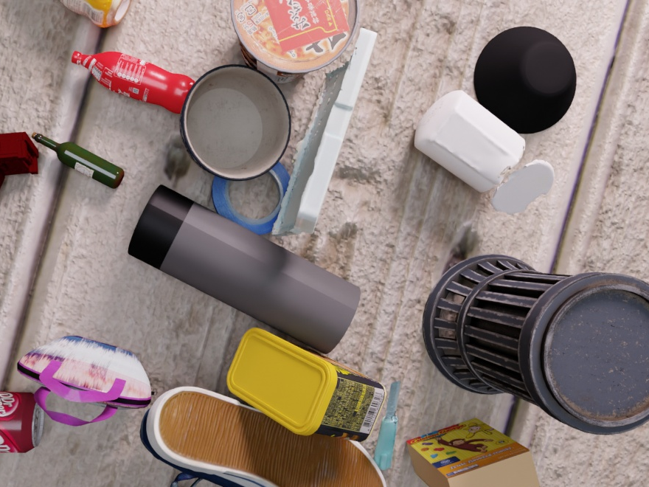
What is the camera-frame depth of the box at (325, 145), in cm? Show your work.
Edge pixels: (361, 29), (295, 233)
Real size parallel to the image plane ~ 21.8 cm
Size in the image = sqrt((361 - 295)**2 + (233 - 29)**2) = 214 px
Focal length ~ 680 px
Depth = focal length * real size / size in the image = 680 * 21.8 / 214 = 69.3 cm
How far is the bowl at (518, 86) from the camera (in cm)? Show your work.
Edge pixels: (524, 26), (524, 134)
Real size parallel to the image plane ~ 12.1 cm
Size in the image = 134 - 26 = 108 px
Depth = focal length * real size / size in the image = 680 * 12.1 / 108 = 76.2 cm
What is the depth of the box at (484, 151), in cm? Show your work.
Edge pixels: (428, 108), (541, 195)
Real size parallel to the image plane ~ 15.6 cm
Size in the image = sqrt((541 - 428)**2 + (195 - 108)**2) = 143 px
Depth = focal length * real size / size in the image = 680 * 15.6 / 143 = 74.2 cm
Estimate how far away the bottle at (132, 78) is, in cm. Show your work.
Edge pixels: (72, 55), (186, 96)
Real size parallel to the image plane ~ 13.1 cm
Size in the image = sqrt((186 - 72)**2 + (96 - 55)**2) = 121 px
Depth = focal length * real size / size in the image = 680 * 13.1 / 121 = 73.6 cm
